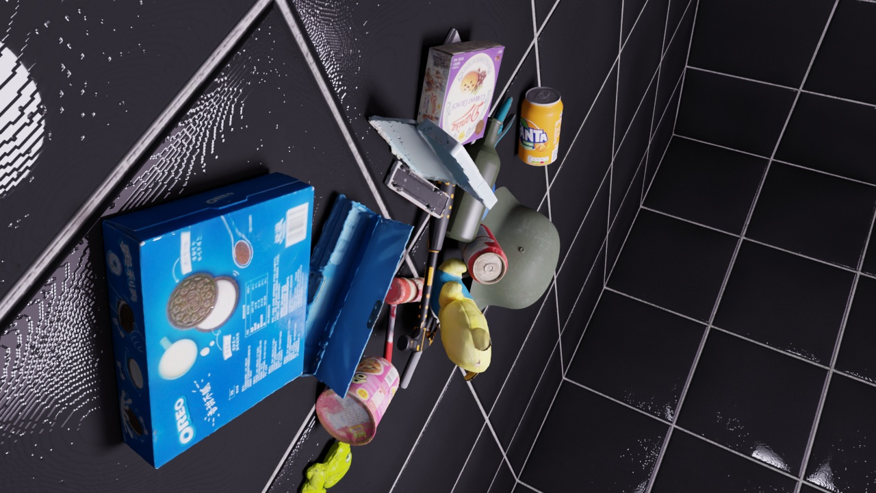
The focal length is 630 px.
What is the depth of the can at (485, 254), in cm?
109.4
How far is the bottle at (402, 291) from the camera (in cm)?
99.2
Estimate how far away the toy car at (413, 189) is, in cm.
89.9
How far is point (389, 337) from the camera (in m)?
1.024
